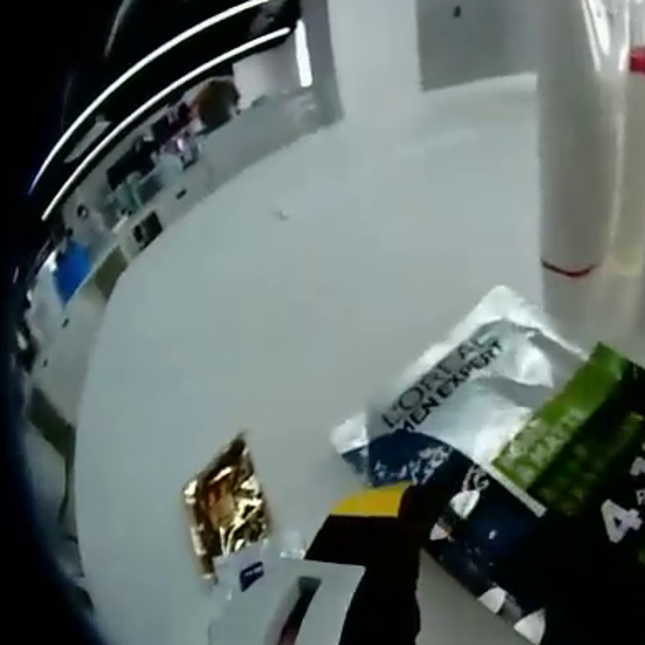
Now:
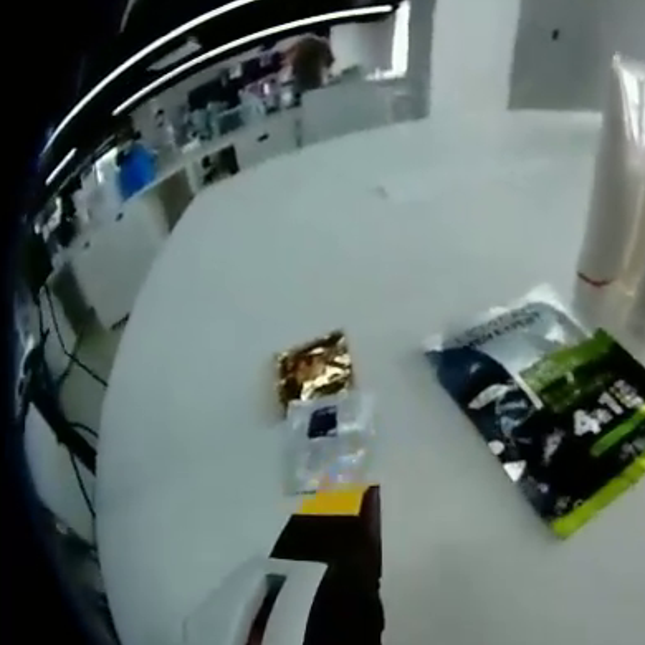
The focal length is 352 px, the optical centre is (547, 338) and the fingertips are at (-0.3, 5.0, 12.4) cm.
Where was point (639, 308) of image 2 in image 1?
out of view
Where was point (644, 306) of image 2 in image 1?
out of view
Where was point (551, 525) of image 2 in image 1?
out of view
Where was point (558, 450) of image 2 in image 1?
[588, 576]
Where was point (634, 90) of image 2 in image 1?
out of view
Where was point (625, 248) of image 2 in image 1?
[610, 209]
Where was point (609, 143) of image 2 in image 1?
[561, 51]
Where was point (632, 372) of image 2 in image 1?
out of view
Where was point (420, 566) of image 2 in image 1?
out of view
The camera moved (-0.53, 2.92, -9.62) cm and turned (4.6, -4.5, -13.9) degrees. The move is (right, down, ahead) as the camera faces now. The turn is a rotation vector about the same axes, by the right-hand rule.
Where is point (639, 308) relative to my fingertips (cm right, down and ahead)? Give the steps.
In image 1: out of view, so can't triangulate
Depth ≈ 24.9 cm
Right of the camera = (x − centre x) × depth / focal length = (639 − 547) × 24.9 / 352 = 6.5 cm
Down from the camera = (y − centre y) × depth / focal length = (308 − 338) × 24.9 / 352 = -2.1 cm
Offset = (right, down, depth) − fingertips = (6.5, -2.1, 24.9) − (-0.3, 5.0, 12.4) = (6.8, -7.1, 12.5) cm
Between the fingers? no
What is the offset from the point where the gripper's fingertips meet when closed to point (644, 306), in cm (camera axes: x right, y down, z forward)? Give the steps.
In image 1: out of view, so can't triangulate
Depth ≈ 24.4 cm
Right of the camera ≈ 6.9 cm
Down from the camera ≈ -2.2 cm
Offset = (right, down, depth) − fingertips = (6.9, -2.2, 24.4) − (-0.3, 5.0, 12.4) = (7.2, -7.2, 12.0) cm
Between the fingers? no
